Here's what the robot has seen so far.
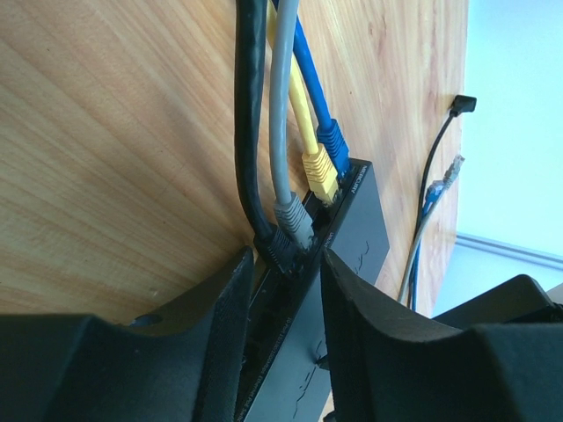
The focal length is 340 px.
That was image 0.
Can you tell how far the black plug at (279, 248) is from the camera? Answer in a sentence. I'd say 14.5cm.
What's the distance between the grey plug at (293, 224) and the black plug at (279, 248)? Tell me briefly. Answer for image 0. Approximately 1.2cm.
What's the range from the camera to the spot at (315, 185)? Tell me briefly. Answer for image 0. About 16.5cm.
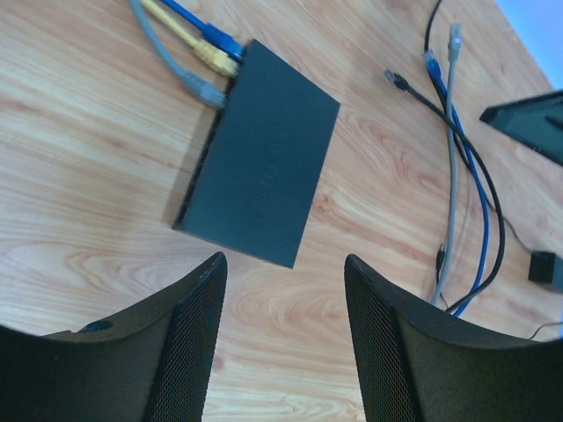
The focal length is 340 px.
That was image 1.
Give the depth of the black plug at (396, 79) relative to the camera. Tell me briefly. Maybe 35.8cm.
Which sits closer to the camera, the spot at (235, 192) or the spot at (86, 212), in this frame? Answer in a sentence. The closer one is the spot at (86, 212).
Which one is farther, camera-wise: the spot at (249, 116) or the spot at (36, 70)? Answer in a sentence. It's the spot at (249, 116).
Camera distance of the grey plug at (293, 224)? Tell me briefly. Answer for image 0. Estimated at 14.4cm.
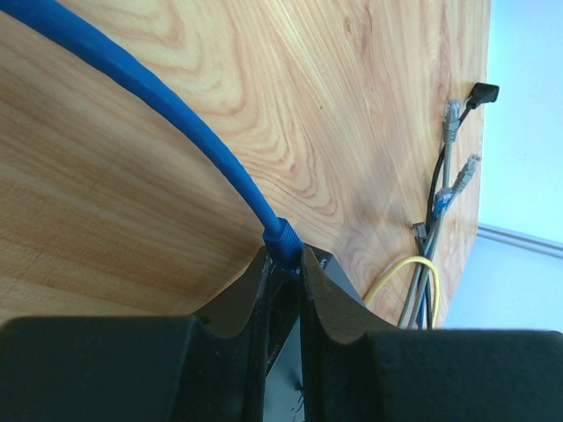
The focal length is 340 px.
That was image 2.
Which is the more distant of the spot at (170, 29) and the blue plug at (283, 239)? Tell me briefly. Looks like the blue plug at (283, 239).
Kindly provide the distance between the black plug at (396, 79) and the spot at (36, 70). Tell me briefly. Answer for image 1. 31.1cm
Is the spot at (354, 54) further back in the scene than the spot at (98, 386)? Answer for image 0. Yep
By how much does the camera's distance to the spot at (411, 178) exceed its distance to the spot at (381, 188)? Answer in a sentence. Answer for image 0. Depth difference is 7.8cm.
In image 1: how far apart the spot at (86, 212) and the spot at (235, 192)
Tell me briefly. ~9.9cm
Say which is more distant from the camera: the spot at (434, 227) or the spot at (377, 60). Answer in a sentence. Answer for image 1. The spot at (434, 227) lies farther out.
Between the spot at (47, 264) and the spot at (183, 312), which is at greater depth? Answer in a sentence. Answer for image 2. The more distant is the spot at (183, 312).
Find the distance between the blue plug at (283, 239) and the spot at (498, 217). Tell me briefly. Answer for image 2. 83.7cm or so.
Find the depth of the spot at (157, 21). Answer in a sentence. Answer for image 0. It's roughly 9.2cm from the lens.
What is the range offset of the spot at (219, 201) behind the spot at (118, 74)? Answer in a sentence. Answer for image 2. The spot at (219, 201) is 4.6cm farther back.
